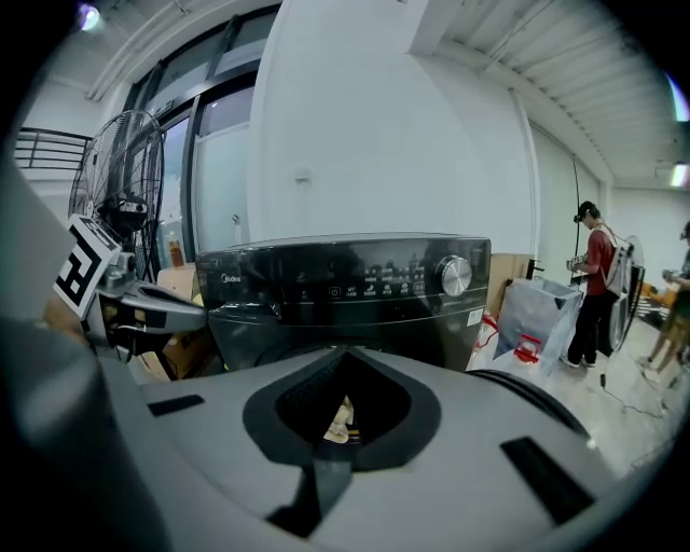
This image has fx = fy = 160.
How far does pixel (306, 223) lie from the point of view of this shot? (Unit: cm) It's about 97.3 centimeters away.
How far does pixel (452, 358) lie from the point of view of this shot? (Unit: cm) It's about 28.9 centimeters away.
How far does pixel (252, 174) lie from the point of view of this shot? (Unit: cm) It's about 89.6 centimeters away.
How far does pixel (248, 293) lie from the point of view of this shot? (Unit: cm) It's about 25.4 centimeters away.
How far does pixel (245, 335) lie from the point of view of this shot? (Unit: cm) It's about 27.3 centimeters away.
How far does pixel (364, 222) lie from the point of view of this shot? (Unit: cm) It's about 97.1 centimeters away.
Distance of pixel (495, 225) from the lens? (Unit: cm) 96.8 centimeters.
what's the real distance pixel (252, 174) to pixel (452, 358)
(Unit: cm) Somewhere around 132.8 centimeters.
